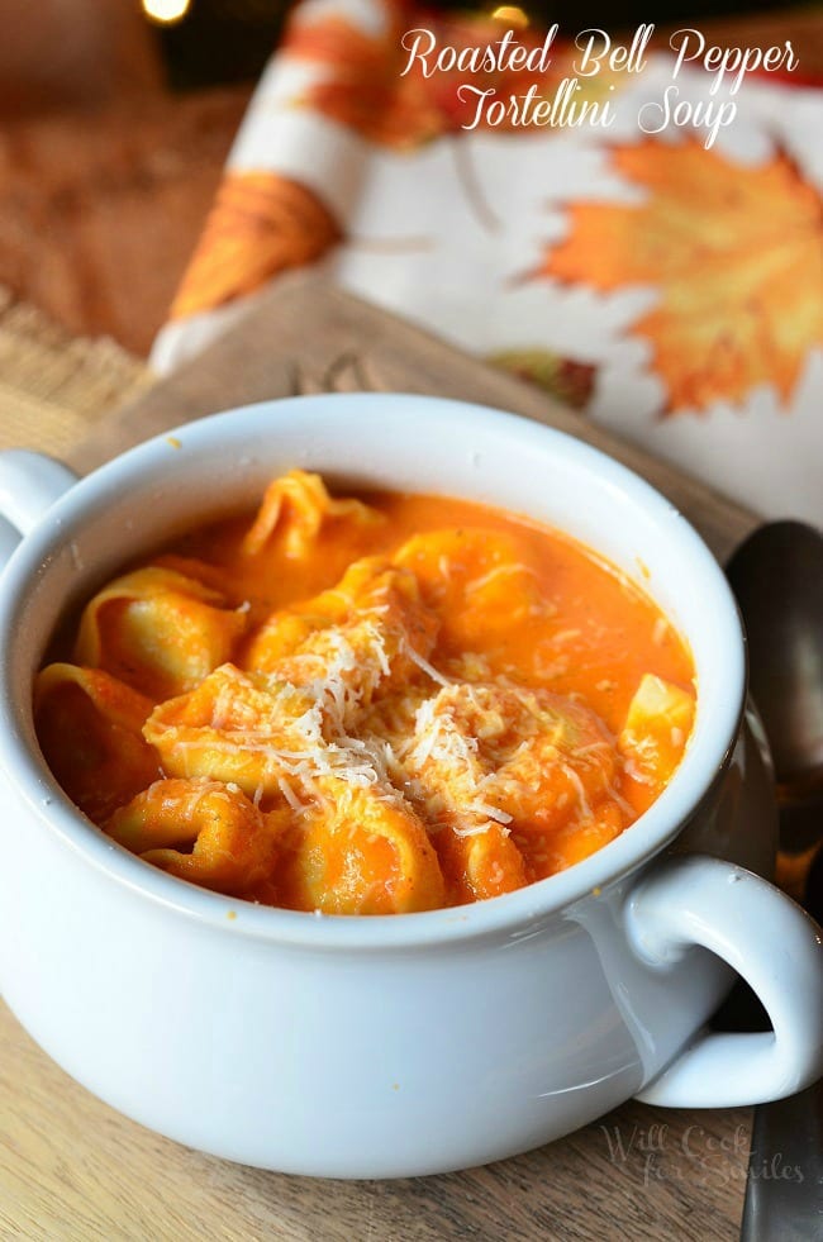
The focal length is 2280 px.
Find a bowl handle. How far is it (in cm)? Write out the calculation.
Location: (757, 959)
Opposite edges: (699, 857), (765, 1100)
Size in pixels = √((765 − 699)² + (1100 − 857)²) = 252 px
Real size ≈ 3.8 cm
Depth = focal length × real size / size in pixels = 2280 × 3.8 / 252 = 34.4 cm
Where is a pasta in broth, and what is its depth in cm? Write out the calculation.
Location: (365, 704)
Opposite edges: (36, 709), (694, 694)
Size in pixels = √((694 − 36)² + (709 − 694)²) = 658 px
Real size ≈ 11.0 cm
Depth = focal length × real size / size in pixels = 2280 × 11.0 / 658 = 38.1 cm
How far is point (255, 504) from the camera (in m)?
0.422
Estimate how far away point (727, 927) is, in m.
0.345
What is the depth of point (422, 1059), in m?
0.350
